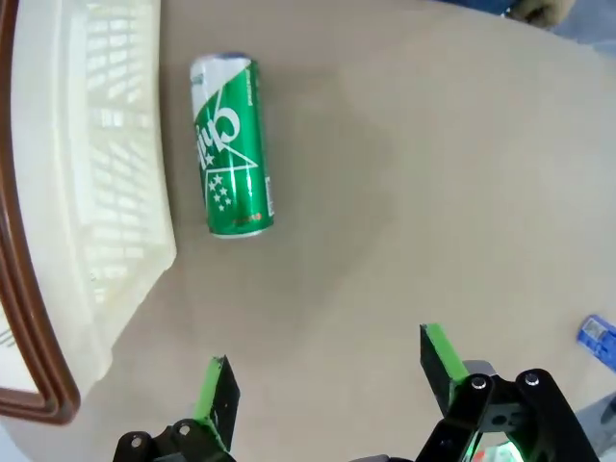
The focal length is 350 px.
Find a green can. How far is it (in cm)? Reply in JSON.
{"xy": [231, 145], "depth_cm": 23.2}
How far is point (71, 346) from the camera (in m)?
0.115
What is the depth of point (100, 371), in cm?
13.6
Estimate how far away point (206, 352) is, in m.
0.332
